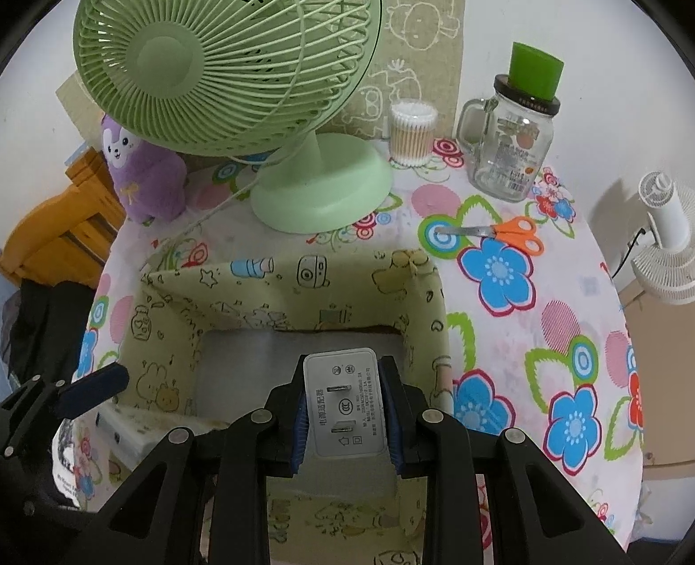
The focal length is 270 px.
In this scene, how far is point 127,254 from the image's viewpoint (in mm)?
311

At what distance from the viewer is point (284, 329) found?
20.5 cm

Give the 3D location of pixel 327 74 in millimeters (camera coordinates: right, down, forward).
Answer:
(-10, -114, 118)

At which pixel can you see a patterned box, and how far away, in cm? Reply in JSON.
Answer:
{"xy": [277, 297], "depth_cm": 16.6}

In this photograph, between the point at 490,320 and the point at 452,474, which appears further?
the point at 490,320

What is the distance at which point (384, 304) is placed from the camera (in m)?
0.169

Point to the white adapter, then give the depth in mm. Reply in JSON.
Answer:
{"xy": [343, 401], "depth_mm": 88}

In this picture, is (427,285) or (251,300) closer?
(427,285)

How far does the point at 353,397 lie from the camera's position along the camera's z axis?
0.290 feet

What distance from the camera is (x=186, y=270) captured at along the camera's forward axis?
15.3 centimetres

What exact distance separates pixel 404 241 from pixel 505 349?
0.140m

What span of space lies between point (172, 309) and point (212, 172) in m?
0.283

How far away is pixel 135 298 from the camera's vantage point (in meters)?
0.149

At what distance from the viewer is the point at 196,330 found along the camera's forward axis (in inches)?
8.16

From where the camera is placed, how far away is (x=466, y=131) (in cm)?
26.5

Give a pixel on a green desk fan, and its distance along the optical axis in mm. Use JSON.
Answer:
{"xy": [242, 80], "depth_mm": 106}

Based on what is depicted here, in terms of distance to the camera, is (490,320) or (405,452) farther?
(490,320)

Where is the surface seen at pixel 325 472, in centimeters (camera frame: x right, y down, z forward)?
(-1.6, 14.0, 16.7)

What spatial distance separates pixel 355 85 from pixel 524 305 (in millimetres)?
230

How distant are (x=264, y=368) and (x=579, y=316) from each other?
31.1cm
